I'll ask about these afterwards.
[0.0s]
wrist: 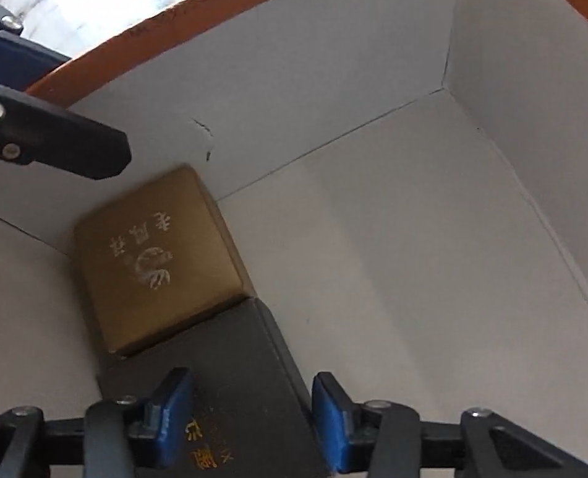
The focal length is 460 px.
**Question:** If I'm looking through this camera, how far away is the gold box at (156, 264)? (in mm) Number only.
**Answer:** 169

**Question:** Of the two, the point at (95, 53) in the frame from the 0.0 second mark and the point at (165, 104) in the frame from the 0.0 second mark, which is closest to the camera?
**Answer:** point at (95, 53) in the frame from the 0.0 second mark

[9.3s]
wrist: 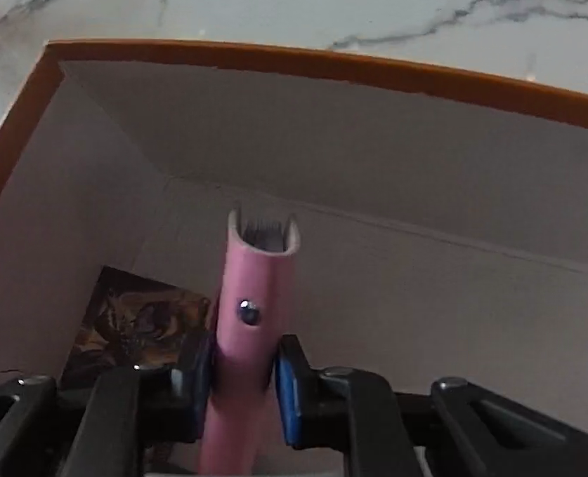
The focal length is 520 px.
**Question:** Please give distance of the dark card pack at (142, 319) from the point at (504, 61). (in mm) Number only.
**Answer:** 222

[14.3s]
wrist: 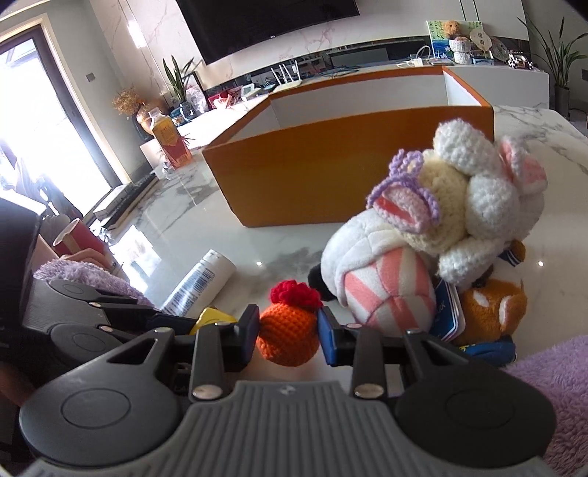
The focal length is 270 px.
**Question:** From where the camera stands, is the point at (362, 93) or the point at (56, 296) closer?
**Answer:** point at (56, 296)

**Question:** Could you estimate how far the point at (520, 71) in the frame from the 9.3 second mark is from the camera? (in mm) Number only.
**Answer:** 249

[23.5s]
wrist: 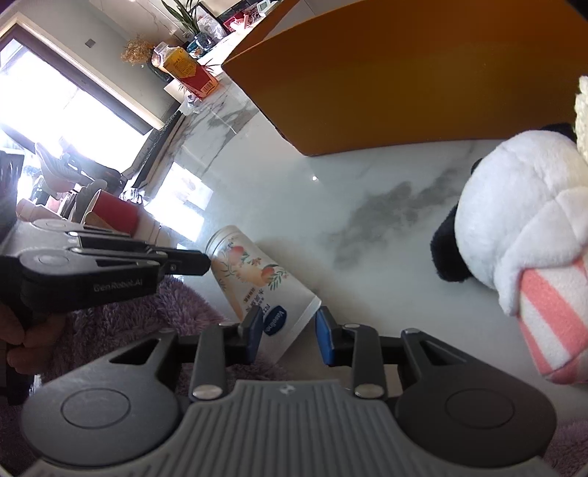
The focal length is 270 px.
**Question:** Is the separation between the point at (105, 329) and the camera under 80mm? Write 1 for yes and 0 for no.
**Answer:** 0

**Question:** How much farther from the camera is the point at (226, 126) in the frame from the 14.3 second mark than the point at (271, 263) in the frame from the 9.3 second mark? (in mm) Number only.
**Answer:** 1805

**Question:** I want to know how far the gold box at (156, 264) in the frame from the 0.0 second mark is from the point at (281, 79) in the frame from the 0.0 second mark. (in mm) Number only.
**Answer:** 87

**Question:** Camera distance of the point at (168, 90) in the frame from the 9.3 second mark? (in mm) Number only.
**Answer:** 180

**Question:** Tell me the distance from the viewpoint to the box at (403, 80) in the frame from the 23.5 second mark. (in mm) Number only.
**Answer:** 134

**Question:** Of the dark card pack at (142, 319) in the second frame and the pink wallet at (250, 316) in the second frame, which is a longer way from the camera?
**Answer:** dark card pack

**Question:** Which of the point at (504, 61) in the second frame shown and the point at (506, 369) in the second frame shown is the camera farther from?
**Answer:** point at (504, 61) in the second frame shown

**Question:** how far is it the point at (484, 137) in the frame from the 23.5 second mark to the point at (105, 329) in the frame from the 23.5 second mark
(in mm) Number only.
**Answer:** 274

